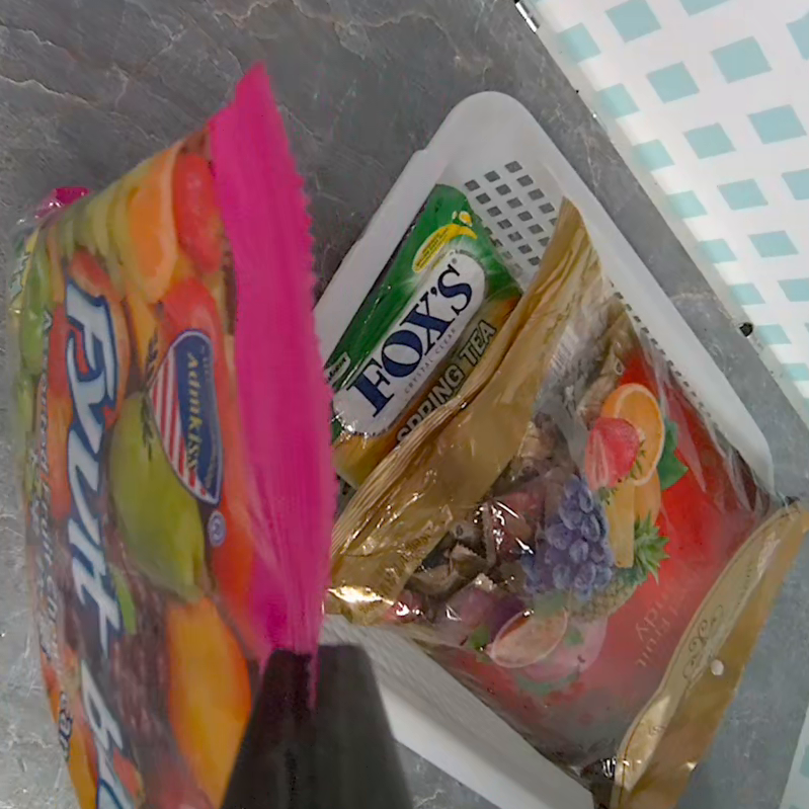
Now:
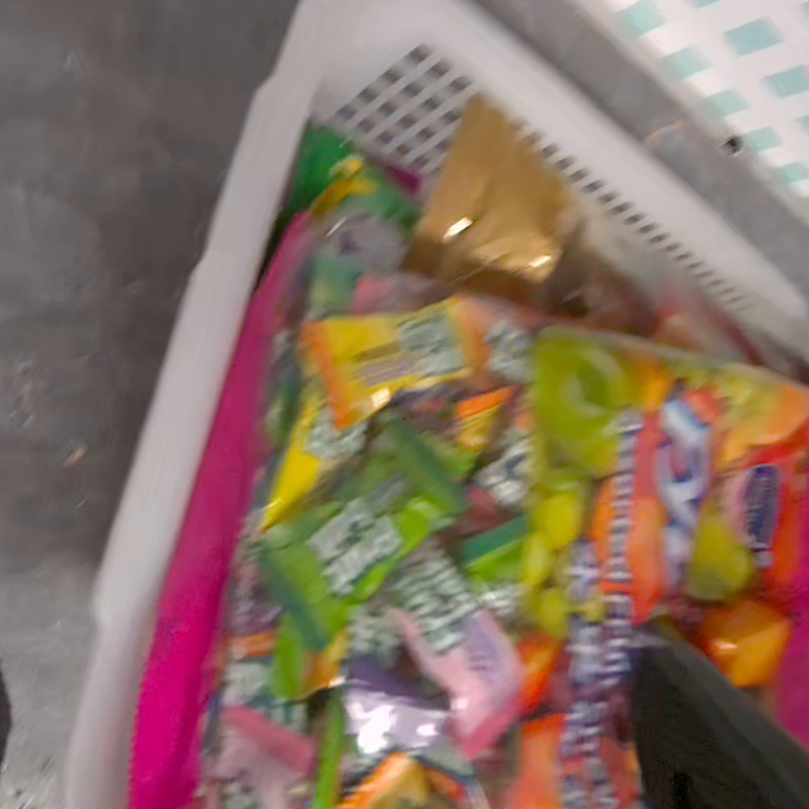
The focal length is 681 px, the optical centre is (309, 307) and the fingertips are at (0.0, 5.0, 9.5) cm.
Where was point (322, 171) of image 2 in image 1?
[445, 214]
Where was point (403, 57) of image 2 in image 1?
[503, 165]
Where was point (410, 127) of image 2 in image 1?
[498, 214]
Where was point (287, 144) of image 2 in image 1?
[423, 190]
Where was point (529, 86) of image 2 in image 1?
[591, 219]
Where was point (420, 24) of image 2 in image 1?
[518, 147]
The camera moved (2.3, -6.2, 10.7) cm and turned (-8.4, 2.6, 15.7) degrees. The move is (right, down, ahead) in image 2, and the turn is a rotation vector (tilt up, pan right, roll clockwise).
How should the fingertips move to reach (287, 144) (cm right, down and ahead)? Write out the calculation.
In image 1: (423, 190)
Lens distortion: small
Without the rotation = (423, 190) rotated by (8.4, -2.6, -15.7) degrees = (345, 62)
Disparity in y = 62 - 144 = -82 px
Pixels from centre = 62 - 307 = -245 px
Depth = (focal length × move down - pixels from centre × move ahead) / disparity = (681 × (-6.2) - (-245) × 10.7) / (-82) = (-4222.2 - (-2621.5)) / (-82) = -1600.7 / (-82) = 19.5 cm
Right of the camera ≈ -0.7 cm
Down from the camera ≈ -4.4 cm
From the fingertips = (right, down, depth) - fingertips = (-0.7, -4.4, 19.5) - (0.0, 5.0, 9.5) = (-0.7, -9.4, 10.0) cm
Between the fingers? no
